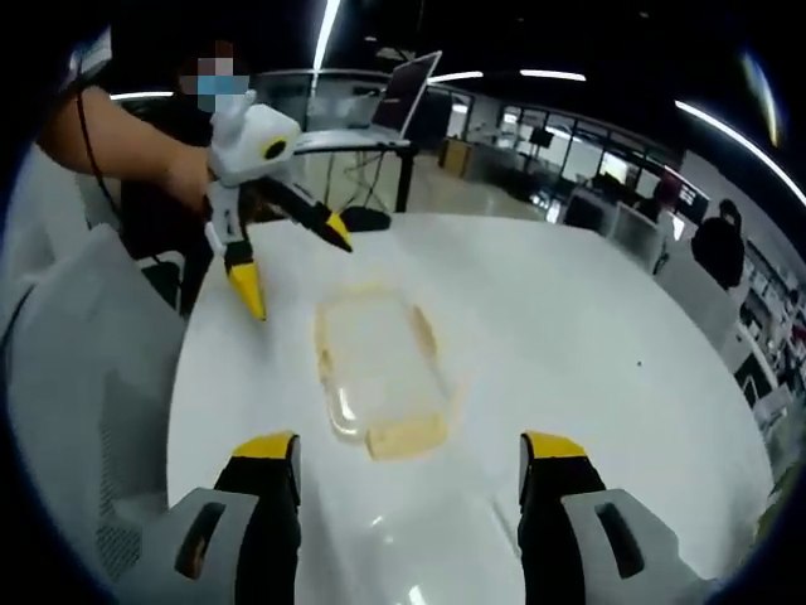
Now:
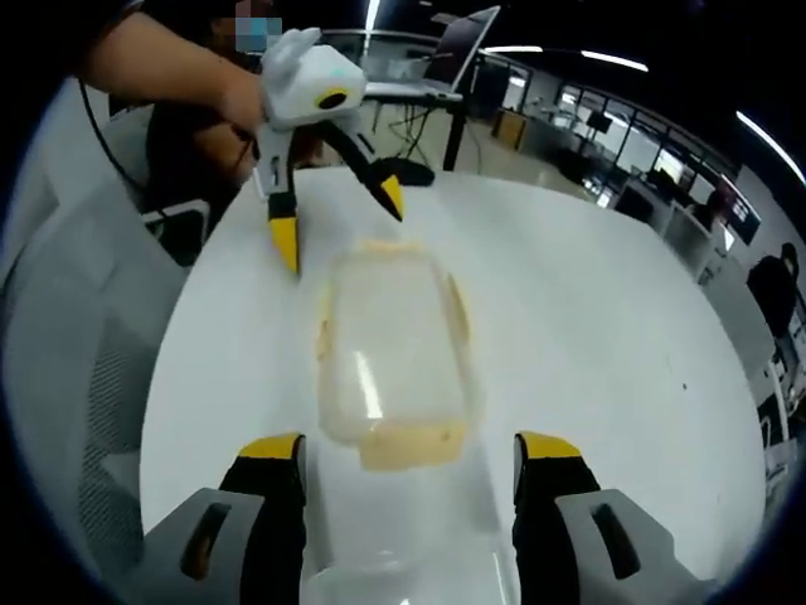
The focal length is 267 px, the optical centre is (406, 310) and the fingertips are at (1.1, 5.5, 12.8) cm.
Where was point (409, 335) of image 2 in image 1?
[389, 355]
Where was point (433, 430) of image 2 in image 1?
[423, 422]
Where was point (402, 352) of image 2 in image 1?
[386, 368]
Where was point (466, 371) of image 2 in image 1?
[440, 377]
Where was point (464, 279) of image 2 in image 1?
[427, 306]
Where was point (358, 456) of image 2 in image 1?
[367, 450]
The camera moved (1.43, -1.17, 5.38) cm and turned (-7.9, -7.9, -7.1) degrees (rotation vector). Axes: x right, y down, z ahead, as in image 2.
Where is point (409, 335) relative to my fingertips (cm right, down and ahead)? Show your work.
Same point in image 1: (389, 355)
Lens distortion: small
With the camera's turn undone = (389, 355) rotated by (7.9, 7.9, 7.1) degrees = (423, 318)
Parallax in y = 318 - 335 = -17 px
Pixels from centre = 318 - 310 = 8 px
Depth = (focal length * move down - pixels from centre * move ahead) / parallax = (267 * (-1.17) - 8 * 5.38) / (-17) = (-312.39 - 43.04) / (-17) = -355.43 / (-17) = 20.9 cm
Right of the camera = (x - centre x) * depth / focal length = (409 - 406) * 20.9 / 267 = 0.2 cm
Down from the camera = (y - centre y) * depth / focal length = (335 - 310) * 20.9 / 267 = 2.0 cm
Offset = (right, down, depth) - fingertips = (0.2, 2.0, 20.9) - (1.1, 5.5, 12.8) = (-0.9, -3.5, 8.1) cm
Between the fingers? no
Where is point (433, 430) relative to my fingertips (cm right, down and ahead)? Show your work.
Same point in image 1: (423, 422)
Lens distortion: small
With the camera's turn undone = (423, 422) rotated by (7.9, 7.9, 7.1) degrees = (447, 386)
Parallax in y = 386 - 430 = -44 px
Pixels from centre = 386 - 310 = 76 px
Depth = (focal length * move down - pixels from centre * move ahead) / parallax = (267 * (-1.17) - 76 * 5.38) / (-44) = (-312.39 - 408.88) / (-44) = -721.27 / (-44) = 16.4 cm
Right of the camera: about 1.8 cm
Down from the camera: about 7.9 cm
Offset = (right, down, depth) - fingertips = (1.8, 7.9, 16.4) - (1.1, 5.5, 12.8) = (0.7, 2.4, 3.6) cm
Between the fingers? no
